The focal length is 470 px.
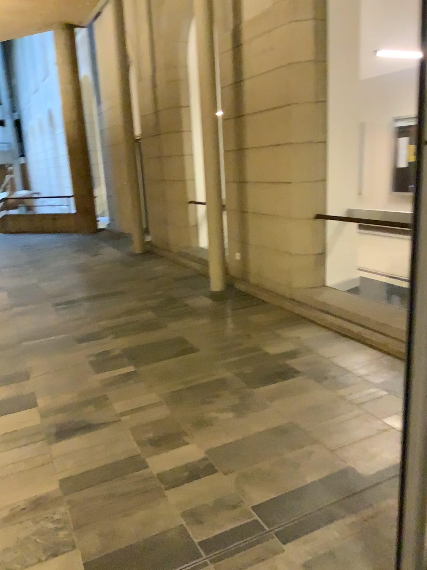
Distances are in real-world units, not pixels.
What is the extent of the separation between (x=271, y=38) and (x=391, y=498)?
438 cm

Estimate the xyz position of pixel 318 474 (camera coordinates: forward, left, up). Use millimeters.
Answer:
(2361, -527, -977)

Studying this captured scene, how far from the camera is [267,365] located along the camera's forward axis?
365 centimetres

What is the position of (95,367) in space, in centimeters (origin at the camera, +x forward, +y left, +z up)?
(375, 93, -70)

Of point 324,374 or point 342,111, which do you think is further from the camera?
point 342,111

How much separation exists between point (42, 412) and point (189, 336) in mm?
1541

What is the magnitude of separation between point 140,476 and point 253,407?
2.98 feet

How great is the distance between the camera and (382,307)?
4.53 metres

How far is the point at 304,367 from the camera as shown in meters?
3.58

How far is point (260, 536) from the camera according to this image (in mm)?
1990

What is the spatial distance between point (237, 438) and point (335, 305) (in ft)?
7.62

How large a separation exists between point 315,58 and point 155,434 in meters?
3.91

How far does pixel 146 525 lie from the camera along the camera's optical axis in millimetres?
2090

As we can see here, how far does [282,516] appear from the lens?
2090mm

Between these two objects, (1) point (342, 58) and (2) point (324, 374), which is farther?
(1) point (342, 58)

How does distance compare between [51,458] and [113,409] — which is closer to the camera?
[51,458]

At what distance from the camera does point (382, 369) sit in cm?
348

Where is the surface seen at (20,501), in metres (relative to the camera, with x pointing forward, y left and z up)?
(2.28, 0.93, -1.07)

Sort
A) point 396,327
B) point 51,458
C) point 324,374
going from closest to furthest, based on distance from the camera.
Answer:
point 51,458
point 324,374
point 396,327

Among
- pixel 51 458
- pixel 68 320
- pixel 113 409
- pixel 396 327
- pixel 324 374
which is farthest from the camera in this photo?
pixel 68 320

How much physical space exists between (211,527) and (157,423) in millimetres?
939

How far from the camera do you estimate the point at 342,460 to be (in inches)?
96.6

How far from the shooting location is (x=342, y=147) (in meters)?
5.00
